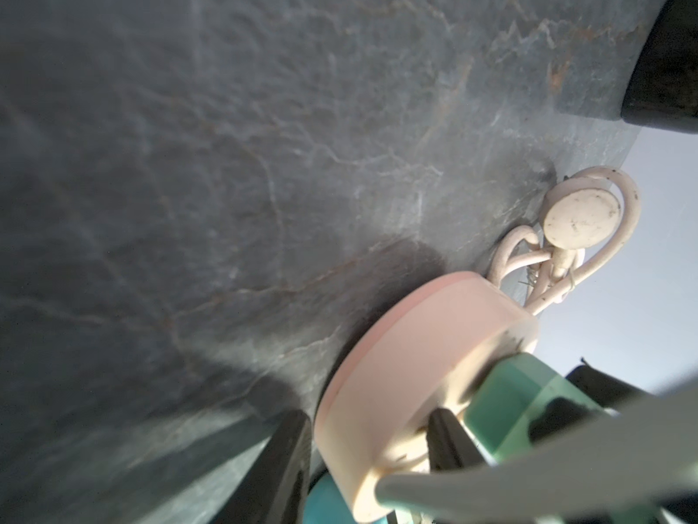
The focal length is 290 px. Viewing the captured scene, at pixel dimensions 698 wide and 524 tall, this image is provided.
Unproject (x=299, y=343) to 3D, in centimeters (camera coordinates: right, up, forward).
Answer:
(-1.4, -2.2, 8.4)

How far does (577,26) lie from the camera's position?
114 mm

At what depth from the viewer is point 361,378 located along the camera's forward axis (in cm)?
9.5

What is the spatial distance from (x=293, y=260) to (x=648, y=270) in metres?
0.503

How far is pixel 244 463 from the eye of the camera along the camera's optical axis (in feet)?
0.302

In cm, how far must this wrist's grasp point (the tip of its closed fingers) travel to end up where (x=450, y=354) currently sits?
3.6

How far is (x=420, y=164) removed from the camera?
8.5 centimetres

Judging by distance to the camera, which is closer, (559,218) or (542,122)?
(542,122)

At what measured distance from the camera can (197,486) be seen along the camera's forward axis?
82mm

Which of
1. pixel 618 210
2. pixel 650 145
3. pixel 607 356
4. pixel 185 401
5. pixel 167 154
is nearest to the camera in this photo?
pixel 167 154

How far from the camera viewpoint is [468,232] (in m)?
0.127

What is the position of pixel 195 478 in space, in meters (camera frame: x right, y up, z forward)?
(-0.040, -0.053, 0.080)

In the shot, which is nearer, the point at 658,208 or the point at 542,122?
the point at 542,122

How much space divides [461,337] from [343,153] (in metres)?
0.064

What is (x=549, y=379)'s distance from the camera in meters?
0.101

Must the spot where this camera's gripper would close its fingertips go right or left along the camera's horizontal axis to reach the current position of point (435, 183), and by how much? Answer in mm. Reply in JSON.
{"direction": "right", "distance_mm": 23}

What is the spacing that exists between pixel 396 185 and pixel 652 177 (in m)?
0.453

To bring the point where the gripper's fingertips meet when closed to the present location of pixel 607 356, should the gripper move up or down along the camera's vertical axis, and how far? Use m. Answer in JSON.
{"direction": "down", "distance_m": 0.084}

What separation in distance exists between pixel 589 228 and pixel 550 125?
63 mm

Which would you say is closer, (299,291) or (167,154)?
(167,154)

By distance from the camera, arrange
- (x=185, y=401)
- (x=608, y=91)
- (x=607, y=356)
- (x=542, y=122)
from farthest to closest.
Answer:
(x=607, y=356), (x=608, y=91), (x=542, y=122), (x=185, y=401)

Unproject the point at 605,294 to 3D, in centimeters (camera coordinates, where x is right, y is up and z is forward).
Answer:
(36.8, -4.3, 40.4)

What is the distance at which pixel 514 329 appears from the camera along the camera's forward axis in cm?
10.1

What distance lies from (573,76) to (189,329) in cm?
18.1

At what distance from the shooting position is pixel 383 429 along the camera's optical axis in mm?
87

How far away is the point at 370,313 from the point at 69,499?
3.11 inches

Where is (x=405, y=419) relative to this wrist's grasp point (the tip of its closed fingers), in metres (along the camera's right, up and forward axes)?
(0.012, 0.006, -0.010)
